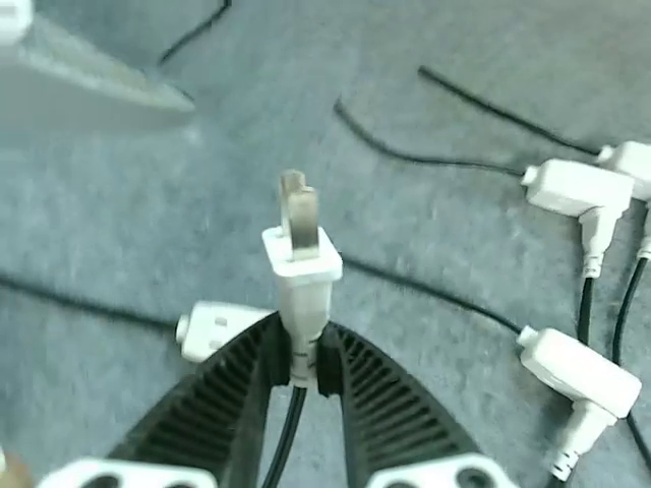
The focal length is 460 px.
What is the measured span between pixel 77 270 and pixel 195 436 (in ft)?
0.715

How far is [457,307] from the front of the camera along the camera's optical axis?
25.6 centimetres

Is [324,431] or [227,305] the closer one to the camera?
[324,431]

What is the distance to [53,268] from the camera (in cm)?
26.3

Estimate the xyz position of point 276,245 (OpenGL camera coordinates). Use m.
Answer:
(-0.013, 0.000, -0.099)

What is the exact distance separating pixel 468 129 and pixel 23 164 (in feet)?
0.912

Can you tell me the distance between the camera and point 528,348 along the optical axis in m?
0.235

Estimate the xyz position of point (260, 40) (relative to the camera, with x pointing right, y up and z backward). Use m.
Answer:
(-0.052, 0.139, -0.313)

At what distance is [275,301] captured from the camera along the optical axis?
257 millimetres

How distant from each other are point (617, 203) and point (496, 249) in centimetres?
6.7

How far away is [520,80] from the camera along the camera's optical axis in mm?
306

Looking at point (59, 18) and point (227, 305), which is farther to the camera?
point (59, 18)

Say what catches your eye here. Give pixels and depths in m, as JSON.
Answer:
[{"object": "white two-prong plug", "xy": [302, 262], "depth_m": 0.094}]

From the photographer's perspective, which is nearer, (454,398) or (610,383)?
(610,383)

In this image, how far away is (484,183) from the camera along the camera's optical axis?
0.281 m

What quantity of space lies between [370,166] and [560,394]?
0.542ft

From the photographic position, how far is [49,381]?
0.243 meters

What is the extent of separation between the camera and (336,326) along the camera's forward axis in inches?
4.91
